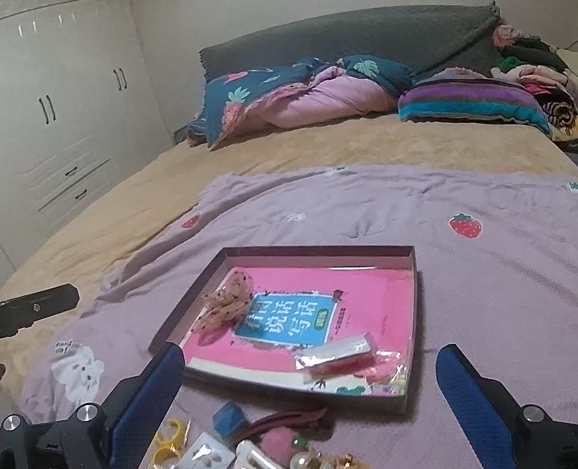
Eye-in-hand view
Input: Which one is less deep in the scene, the earring card at (204, 466) or the sheer pink bow at (226, 303)? Tell me briefly.
Output: Looks like the earring card.
Input: Pick the farther one: the blue square at (227, 417) or the point at (493, 238). Tell me briefly.
Output: the point at (493, 238)
Input: Quick one: depth of the point at (328, 419)? Answer in cm. Answer in a sentence.
Output: The depth is 26.2 cm.
Input: From where the camera is, is the point at (164, 331) the more distant one compared to the point at (210, 400)? Write 1 for yes and 0 for no.
Output: 1
Input: For the point at (391, 384) and the point at (514, 123), whose distance to the camera is larger? Answer in a sentence.
Output: My answer is the point at (514, 123).
Input: What's the depth to the point at (430, 133)? Answer in cm. Answer in a sentence.
Output: It's roughly 94.1 cm from the lens.
Input: Distance, the blue square at (227, 417) to the earring card at (204, 466)? Answer in cm. Answer in a sentence.
Output: The distance is about 5.8 cm.
